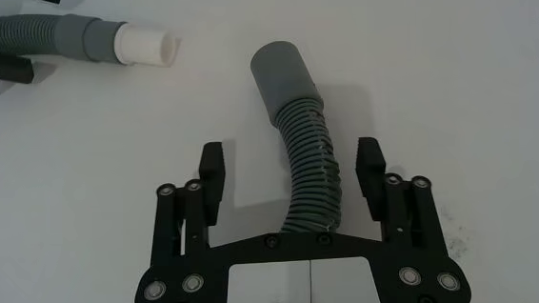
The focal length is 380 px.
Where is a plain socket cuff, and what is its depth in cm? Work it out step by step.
Location: (280, 70)
Edges: (259, 89), (306, 68)
Size in pixels = √((306 - 259)² + (89 - 68)²) = 51 px
Real size ≈ 2.4 cm
Distance from the camera = focal length · real size / size in pixels = 380 · 2.4 / 51 = 17.9 cm
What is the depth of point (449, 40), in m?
0.20
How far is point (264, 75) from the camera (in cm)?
17.3
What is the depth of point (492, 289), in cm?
14.0
